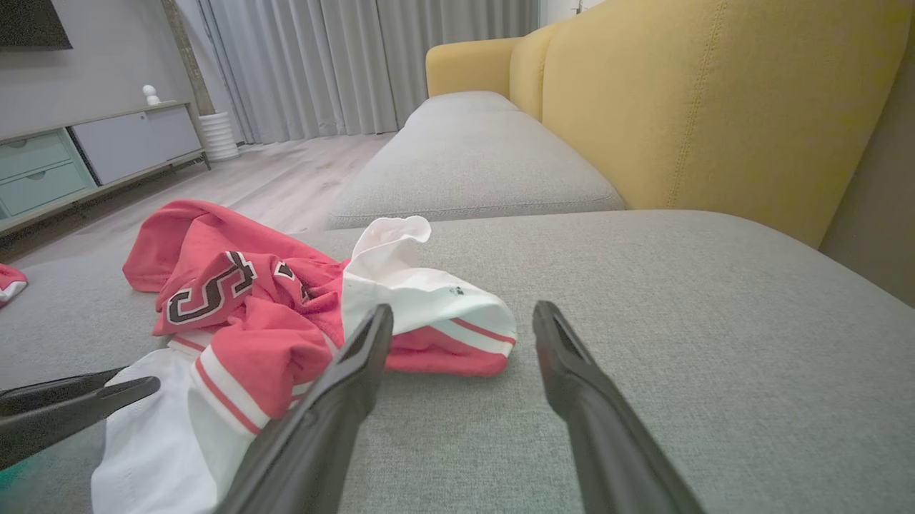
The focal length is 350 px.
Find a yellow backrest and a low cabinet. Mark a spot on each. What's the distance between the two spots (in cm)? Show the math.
Yellow backrest: pixel (715, 107), depth ~ 47.9 cm
Low cabinet: pixel (86, 150), depth ~ 178.9 cm
Difference across the image ~ 241.0 cm
Depth difference = 178.9 - 47.9 = 131.0 cm
Total distance = sqrt(difference across the image**2 + depth difference**2) = sqrt(241.0**2 + 131.0**2) = 274.3 cm
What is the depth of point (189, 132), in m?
2.537
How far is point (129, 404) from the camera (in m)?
0.192
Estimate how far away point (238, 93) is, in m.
3.465
